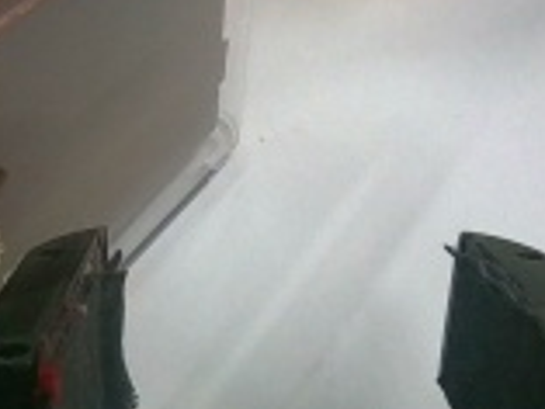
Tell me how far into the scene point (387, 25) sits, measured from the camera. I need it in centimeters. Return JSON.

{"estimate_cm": 19.7}

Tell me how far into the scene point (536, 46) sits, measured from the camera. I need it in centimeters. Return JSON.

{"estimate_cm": 19.8}

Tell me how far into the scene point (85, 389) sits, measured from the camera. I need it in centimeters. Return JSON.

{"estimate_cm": 7.4}

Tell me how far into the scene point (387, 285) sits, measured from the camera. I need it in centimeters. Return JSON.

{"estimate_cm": 14.5}

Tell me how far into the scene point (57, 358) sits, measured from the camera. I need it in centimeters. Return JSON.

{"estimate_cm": 6.5}

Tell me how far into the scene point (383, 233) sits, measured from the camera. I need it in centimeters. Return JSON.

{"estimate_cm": 15.3}

